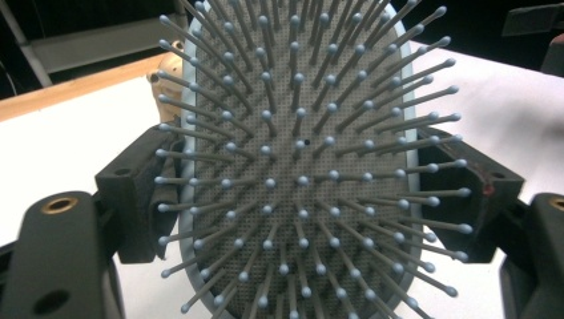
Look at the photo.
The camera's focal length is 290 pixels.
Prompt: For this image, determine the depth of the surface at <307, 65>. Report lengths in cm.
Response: Estimated at 9 centimetres.

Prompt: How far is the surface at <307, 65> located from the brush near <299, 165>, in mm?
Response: Somewhere around 33 millimetres.

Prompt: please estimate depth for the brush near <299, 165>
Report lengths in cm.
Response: Roughly 9 centimetres from the viewpoint.

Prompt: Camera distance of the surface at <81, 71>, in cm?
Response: I'd say 150 centimetres.

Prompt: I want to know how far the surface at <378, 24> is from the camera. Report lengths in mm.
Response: Looks like 92 millimetres.

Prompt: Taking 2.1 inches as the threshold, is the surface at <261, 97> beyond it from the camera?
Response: Yep.

